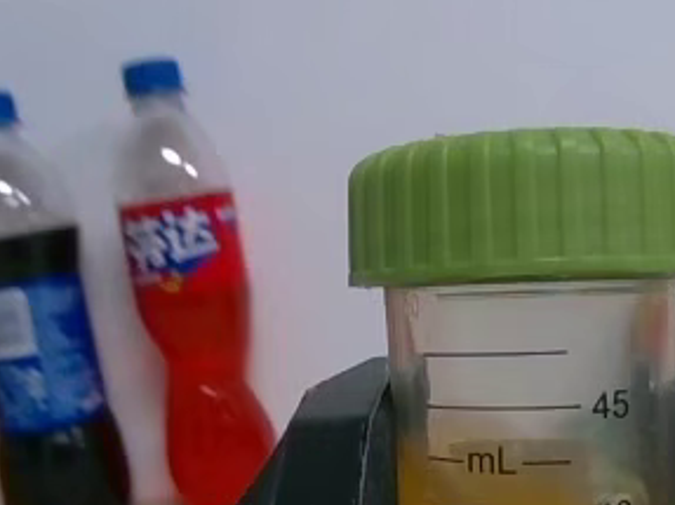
Relative to the camera, the spot at pixel (x=304, y=494) sits at a depth of 3.1 inches.
Relative to the camera, the spot at pixel (x=74, y=299) sits at a depth of 20.7 inches.
Relative to the camera, the spot at pixel (x=363, y=482) sits at a depth of 3.1 inches.
Relative to the camera, the spot at pixel (x=431, y=292) sits at a depth of 3.5 inches.
